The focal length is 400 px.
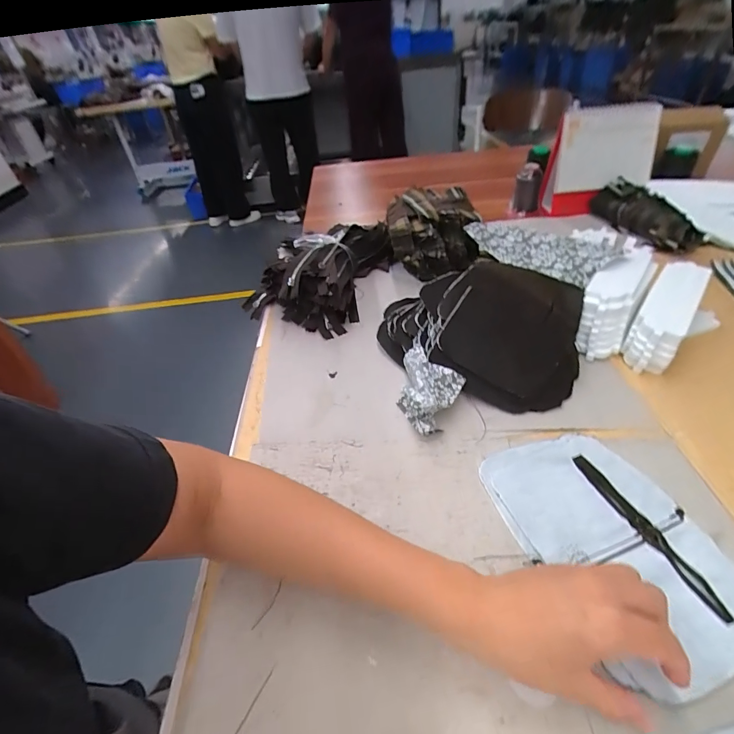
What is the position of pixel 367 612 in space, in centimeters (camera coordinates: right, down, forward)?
(0.0, 18.7, 30.5)

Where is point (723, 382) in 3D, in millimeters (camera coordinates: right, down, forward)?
(414, 18, 464)

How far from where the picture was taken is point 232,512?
283mm

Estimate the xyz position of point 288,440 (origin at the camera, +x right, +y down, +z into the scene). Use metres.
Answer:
(-0.086, 0.080, 0.438)

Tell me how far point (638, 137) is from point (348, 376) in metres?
0.706

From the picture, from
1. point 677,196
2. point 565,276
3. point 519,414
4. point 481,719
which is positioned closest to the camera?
point 481,719

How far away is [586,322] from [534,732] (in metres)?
0.412

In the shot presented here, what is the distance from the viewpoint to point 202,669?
28.4 cm

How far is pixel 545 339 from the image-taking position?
0.461m

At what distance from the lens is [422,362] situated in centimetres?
46.5

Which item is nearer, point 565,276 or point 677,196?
point 565,276

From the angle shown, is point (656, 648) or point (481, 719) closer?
point (656, 648)

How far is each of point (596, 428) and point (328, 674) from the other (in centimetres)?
34.5

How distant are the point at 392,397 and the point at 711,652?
33.0cm

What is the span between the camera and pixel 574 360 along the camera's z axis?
47.1 centimetres

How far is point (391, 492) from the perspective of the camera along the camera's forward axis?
0.390 metres

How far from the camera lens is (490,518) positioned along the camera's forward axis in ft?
1.193

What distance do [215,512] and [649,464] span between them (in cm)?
39.7

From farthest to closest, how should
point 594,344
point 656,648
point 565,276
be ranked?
1. point 565,276
2. point 594,344
3. point 656,648

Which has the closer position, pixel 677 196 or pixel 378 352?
pixel 378 352

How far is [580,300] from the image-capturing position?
507mm

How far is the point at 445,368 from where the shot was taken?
18.43 inches

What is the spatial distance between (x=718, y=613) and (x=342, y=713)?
0.920 feet
